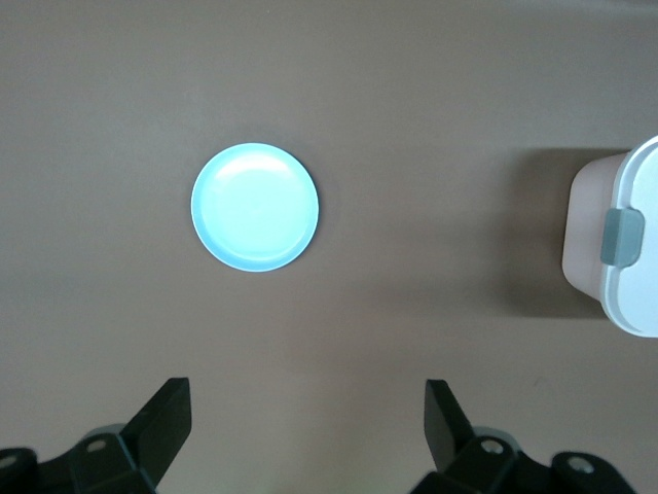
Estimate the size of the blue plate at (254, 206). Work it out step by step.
Actual size ≈ 18.7 cm
Opposite edges: (254, 143), (254, 272)
Size in pixels = 272 − 143 = 129 px
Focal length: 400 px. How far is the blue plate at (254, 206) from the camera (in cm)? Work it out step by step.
Distance from the camera = focal length × actual size ÷ size in pixels = 400 × 18.7 ÷ 129 = 58.0 cm
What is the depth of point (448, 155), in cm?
58.1
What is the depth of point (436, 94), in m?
0.567
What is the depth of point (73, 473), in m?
0.095
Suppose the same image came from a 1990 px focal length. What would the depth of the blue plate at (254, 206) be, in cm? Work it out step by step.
Distance from the camera = focal length × actual size ÷ size in pixels = 1990 × 18.7 ÷ 129 = 288.5 cm
